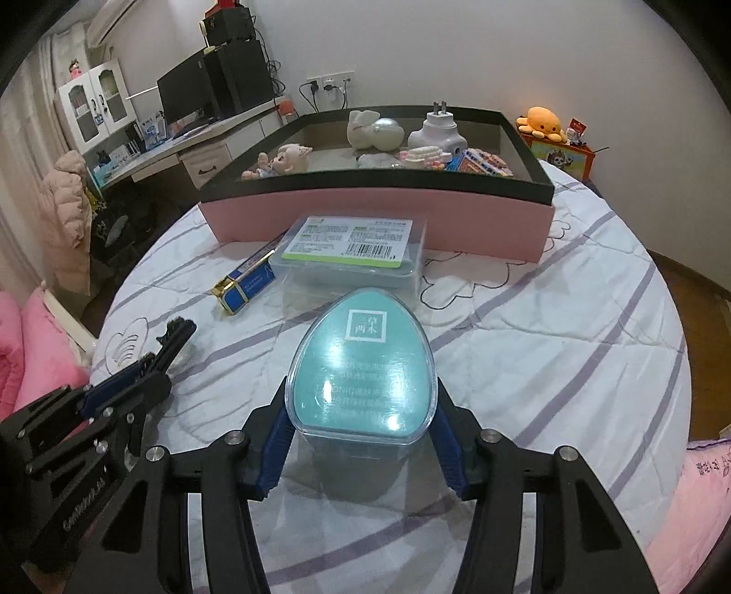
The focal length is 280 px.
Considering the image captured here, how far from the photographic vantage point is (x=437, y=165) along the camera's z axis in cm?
22.5

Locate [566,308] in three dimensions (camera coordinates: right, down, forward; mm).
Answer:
(126, -3, 139)

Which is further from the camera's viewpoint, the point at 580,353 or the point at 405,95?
the point at 405,95

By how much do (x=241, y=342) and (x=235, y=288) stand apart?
0.038m

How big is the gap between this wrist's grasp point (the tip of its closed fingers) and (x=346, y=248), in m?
0.077

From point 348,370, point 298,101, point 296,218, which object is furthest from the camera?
point 298,101

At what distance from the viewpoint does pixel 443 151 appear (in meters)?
0.252

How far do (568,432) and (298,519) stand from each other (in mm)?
128

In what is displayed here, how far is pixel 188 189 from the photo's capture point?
184.2 centimetres

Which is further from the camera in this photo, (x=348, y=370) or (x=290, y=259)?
(x=290, y=259)

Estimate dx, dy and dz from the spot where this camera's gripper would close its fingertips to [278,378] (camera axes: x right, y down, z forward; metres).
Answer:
(-0.044, -0.002, 0.013)

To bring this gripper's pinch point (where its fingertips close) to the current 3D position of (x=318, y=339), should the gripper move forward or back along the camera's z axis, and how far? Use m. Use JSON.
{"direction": "back", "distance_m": 0.023}

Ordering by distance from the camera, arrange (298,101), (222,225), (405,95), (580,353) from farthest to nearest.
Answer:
(298,101)
(405,95)
(222,225)
(580,353)

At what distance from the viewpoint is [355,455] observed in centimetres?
10.2

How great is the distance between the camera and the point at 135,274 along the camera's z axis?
0.239 m

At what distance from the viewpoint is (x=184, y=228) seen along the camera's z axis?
0.908 feet

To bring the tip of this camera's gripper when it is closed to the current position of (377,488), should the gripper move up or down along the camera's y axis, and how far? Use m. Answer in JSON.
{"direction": "down", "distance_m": 0.037}

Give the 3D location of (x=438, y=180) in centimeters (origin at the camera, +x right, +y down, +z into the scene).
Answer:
(4.6, -7.8, 14.9)

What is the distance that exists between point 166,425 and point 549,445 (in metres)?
0.203

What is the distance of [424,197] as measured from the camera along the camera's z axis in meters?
0.158

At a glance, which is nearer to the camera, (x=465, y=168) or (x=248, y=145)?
(x=465, y=168)

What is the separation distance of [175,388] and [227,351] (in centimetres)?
4.4

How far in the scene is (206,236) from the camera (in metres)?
0.252

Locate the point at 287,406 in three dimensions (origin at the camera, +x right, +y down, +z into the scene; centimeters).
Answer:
(-2.5, 3.2, 9.0)

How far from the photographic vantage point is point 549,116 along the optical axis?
2.207ft

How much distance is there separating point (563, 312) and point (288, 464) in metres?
0.171

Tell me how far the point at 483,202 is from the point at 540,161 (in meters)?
0.240
